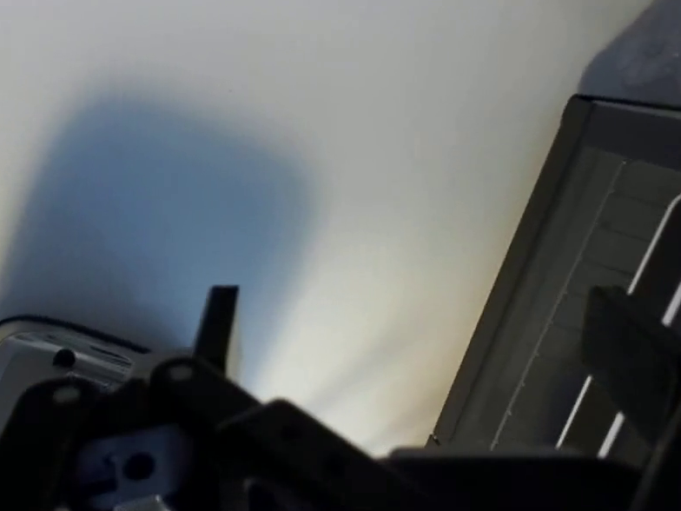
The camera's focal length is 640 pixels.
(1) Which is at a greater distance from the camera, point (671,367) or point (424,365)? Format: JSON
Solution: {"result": "point (424,365)"}
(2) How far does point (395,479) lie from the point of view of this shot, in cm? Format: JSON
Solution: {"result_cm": 8.1}
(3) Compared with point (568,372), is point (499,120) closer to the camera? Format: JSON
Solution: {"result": false}
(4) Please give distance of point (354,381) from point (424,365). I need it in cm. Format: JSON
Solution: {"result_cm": 5.7}
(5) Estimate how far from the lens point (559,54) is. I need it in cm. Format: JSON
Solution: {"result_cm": 45.9}
